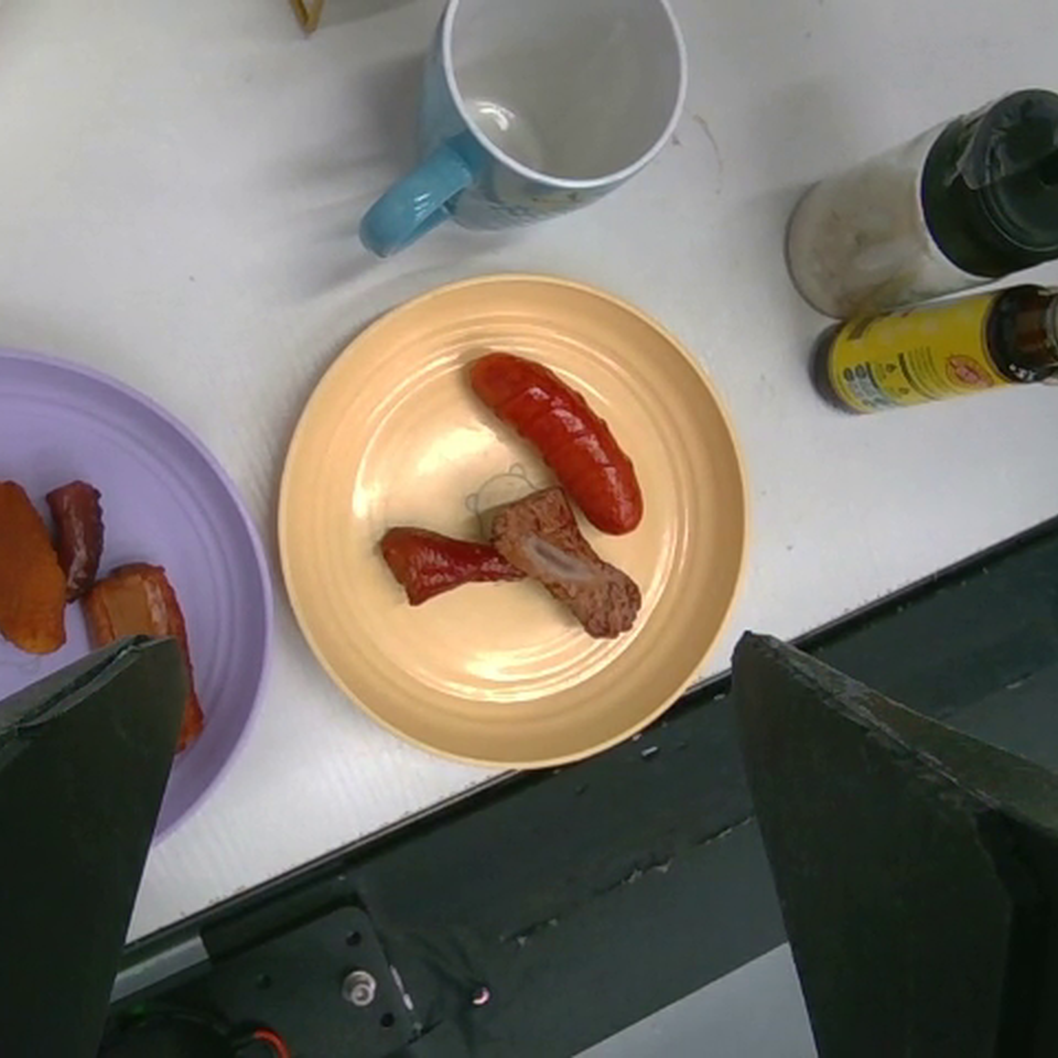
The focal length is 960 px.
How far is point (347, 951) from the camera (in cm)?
39.9
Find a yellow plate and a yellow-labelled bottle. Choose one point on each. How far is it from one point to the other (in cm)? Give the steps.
Yellow plate: pixel (472, 671), depth ≈ 40.1 cm
Yellow-labelled bottle: pixel (1017, 336), depth ≈ 33.9 cm
Offset across the image ≈ 23.2 cm
Depth offset = 40.1 - 33.9 = 6.2 cm
Straight-line distance = √(offset across the image² + depth offset²) = √(23.2² + 6.2²) = 24.0 cm
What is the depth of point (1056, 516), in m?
0.495
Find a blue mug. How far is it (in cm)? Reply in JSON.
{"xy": [556, 76], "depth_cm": 36.2}
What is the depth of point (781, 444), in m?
0.444
